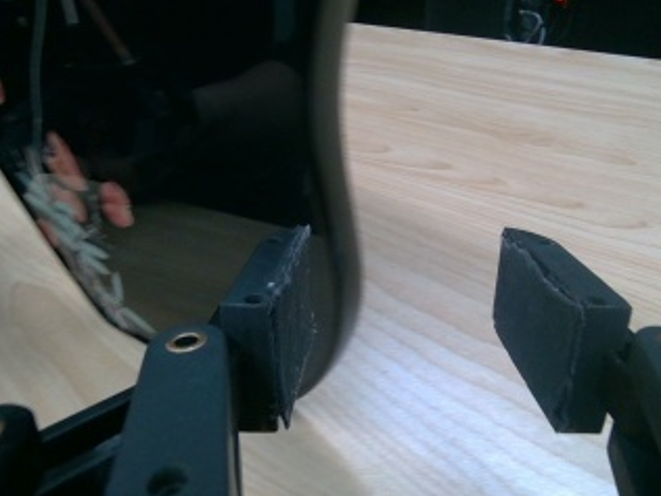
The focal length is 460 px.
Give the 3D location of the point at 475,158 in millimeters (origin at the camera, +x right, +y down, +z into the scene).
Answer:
(97, -60, 294)

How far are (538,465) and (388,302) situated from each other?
3.62 inches

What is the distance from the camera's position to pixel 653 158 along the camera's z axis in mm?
264

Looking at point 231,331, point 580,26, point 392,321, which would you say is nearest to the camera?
point 231,331

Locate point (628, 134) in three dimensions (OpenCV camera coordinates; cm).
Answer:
(20.0, -7.6, 28.7)

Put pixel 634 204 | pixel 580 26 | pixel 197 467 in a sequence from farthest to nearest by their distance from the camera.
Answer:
1. pixel 580 26
2. pixel 634 204
3. pixel 197 467

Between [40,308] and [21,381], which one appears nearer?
[21,381]

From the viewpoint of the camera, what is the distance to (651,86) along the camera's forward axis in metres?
0.332

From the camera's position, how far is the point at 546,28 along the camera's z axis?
5.146ft

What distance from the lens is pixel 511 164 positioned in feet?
0.926

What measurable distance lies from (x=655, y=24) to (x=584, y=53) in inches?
47.77

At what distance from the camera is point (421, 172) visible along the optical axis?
0.290 meters

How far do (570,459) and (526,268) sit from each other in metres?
0.098

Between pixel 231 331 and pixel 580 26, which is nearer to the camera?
pixel 231 331

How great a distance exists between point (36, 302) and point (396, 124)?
258 millimetres

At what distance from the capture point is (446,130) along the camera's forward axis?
0.327 metres

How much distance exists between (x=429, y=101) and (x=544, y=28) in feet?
5.049

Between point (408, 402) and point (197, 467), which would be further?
point (408, 402)

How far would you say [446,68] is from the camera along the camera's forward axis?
414mm

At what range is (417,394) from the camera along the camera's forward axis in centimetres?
17.4

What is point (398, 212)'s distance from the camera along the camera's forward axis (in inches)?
10.33

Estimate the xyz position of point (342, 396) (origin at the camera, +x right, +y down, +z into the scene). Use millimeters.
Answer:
(5, 59, 180)

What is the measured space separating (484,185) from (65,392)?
0.239 meters
